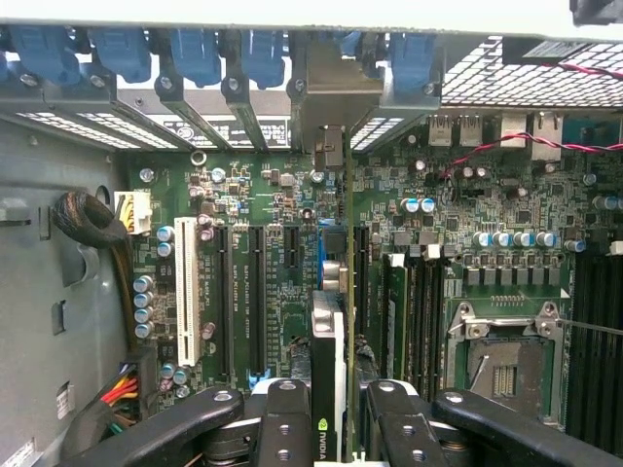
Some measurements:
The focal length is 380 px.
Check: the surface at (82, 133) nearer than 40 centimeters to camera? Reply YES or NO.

YES.

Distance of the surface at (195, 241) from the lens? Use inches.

8.8 inches or so.

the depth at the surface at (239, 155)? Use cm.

I'd estimate 22.6 centimeters.

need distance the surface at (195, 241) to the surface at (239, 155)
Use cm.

About 5.7 centimeters.

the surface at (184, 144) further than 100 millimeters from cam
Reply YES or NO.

YES.

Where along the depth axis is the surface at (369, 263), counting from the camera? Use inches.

The camera is 9.2 inches from the surface at (369, 263).

